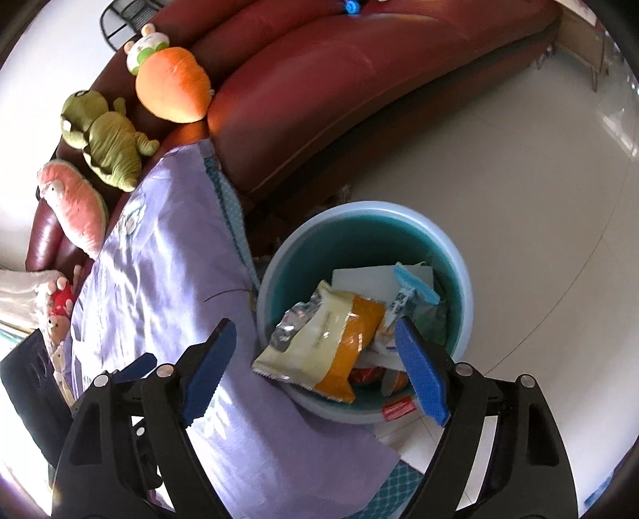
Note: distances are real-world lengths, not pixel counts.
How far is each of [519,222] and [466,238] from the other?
0.188m

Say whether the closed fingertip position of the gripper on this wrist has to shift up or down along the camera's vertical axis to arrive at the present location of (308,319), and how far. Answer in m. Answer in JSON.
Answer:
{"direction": "down", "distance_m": 0.025}

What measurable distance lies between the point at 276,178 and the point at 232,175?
95mm

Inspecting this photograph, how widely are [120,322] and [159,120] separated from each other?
28.36 inches

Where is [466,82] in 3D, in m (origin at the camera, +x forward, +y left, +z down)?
(0.481, -0.443, -0.516)

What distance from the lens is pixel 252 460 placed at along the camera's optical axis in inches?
6.41

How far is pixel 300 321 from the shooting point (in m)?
0.237

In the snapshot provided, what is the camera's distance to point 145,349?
10.64 inches

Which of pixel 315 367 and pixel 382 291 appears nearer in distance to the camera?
pixel 315 367

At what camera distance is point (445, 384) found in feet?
0.209

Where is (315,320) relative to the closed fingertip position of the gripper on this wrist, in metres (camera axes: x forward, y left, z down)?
(0.105, 0.002, 0.025)

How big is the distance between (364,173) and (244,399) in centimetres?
75.6

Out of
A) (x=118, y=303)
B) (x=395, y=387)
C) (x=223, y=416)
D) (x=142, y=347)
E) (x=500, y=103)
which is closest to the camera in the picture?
(x=223, y=416)

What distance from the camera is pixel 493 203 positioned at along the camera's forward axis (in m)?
0.570

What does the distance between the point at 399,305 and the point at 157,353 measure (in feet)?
1.003

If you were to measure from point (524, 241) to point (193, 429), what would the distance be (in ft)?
2.669

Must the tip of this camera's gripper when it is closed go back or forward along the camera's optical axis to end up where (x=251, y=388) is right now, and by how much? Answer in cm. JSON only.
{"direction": "forward", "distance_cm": 6.9}

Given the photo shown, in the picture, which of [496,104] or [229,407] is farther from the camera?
[496,104]

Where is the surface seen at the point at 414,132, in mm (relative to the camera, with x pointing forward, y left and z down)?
(592, -280, -354)

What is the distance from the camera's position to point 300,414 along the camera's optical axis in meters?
0.216

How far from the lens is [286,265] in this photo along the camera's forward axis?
0.971ft

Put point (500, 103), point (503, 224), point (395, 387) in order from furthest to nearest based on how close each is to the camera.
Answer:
point (500, 103), point (503, 224), point (395, 387)

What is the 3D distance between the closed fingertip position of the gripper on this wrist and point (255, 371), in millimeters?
128

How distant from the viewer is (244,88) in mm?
530

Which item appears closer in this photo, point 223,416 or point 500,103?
point 223,416

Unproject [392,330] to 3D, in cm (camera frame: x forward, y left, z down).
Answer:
(24.1, -8.0, 7.6)

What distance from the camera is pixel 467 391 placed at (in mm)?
57
